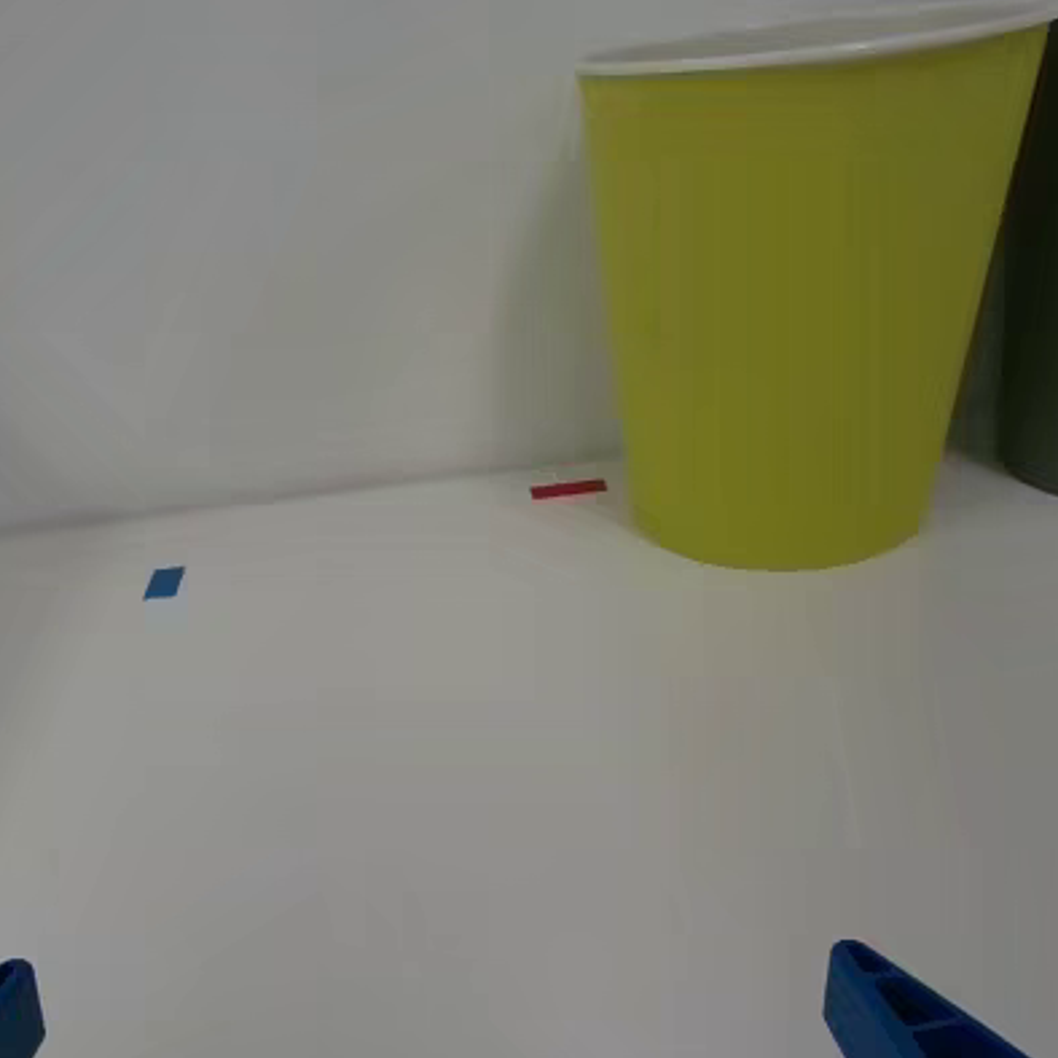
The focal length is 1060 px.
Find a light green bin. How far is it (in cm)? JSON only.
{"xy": [806, 288], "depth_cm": 44.3}
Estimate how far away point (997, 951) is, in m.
0.31
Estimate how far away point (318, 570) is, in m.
0.59
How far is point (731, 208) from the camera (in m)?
0.43
